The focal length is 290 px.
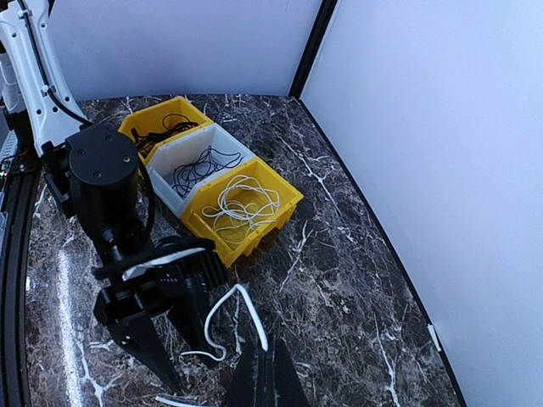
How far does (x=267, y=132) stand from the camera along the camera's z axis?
0.731m

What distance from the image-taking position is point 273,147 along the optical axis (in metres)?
0.701

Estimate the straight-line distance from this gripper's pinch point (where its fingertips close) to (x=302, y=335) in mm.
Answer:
380

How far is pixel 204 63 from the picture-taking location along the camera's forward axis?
754mm

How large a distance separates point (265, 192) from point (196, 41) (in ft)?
1.576

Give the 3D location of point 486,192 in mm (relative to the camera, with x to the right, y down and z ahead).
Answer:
(385, -21, 400)

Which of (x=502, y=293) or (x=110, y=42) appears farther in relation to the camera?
(x=110, y=42)

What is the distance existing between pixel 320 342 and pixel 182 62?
75.7cm

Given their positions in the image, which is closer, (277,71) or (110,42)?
(110,42)

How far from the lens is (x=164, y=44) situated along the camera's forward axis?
0.663 metres

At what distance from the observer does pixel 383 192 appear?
638 millimetres

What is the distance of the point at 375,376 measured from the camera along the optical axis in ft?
1.342

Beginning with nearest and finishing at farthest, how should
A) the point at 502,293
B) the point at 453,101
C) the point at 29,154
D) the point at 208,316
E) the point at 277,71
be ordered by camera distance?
the point at 208,316 < the point at 502,293 < the point at 453,101 < the point at 29,154 < the point at 277,71

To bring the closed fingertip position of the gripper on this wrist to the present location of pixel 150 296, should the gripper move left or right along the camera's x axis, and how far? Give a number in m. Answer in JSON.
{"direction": "left", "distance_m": 0.095}

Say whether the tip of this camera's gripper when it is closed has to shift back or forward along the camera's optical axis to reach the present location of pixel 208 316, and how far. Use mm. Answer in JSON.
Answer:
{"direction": "forward", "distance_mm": 150}

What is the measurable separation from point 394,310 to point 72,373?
55.9 centimetres

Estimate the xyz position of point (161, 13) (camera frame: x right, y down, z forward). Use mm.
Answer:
(-255, -478, 590)

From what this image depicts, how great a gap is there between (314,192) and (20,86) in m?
0.571

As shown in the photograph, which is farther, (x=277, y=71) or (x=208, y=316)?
(x=277, y=71)

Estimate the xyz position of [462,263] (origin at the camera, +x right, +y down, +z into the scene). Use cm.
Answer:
(37.5, 11.1, 45.2)

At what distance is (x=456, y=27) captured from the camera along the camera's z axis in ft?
1.273

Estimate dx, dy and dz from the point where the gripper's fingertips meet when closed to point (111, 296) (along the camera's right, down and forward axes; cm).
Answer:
(-12.2, 2.2, 11.1)

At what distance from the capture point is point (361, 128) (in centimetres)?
68.3

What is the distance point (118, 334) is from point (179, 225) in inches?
11.42

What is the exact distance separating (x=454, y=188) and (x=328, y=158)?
0.338 m

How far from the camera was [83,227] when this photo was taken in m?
0.234

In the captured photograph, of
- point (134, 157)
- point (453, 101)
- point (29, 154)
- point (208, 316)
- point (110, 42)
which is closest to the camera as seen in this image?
point (134, 157)
